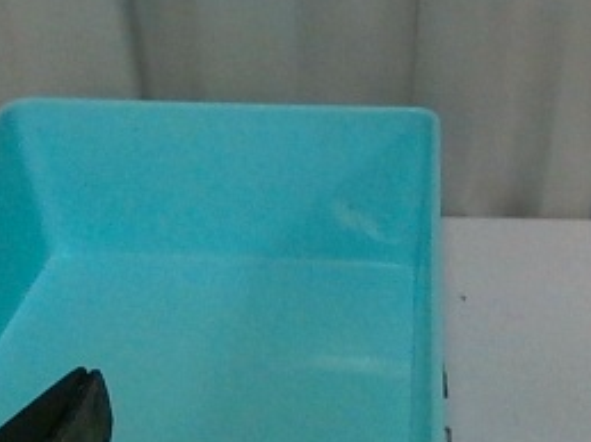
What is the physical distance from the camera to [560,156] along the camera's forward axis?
0.552m

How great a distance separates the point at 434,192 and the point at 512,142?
6.06 inches

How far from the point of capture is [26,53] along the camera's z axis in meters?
0.537

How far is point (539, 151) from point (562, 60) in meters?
0.065

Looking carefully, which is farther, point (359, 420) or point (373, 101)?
point (373, 101)

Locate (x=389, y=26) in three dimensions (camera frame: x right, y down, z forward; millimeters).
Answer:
(54, -112, 514)

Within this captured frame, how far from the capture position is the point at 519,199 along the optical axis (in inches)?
22.71

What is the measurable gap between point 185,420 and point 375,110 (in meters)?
0.188

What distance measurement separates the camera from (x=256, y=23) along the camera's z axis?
519 mm

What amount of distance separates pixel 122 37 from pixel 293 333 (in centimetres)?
19.4

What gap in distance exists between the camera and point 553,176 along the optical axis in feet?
1.847

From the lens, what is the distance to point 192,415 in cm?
45.0

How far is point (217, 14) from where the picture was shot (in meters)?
0.518

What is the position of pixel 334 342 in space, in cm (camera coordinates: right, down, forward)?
(2.1, 6.5, 49.0)

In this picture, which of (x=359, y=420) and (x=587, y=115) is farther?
(x=587, y=115)

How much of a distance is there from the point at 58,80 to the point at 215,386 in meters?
0.208

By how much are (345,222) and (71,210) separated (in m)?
0.161

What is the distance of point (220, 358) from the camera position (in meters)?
0.483

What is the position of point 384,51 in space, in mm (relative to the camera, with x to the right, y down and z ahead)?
(52, -99, 523)

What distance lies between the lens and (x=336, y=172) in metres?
0.516
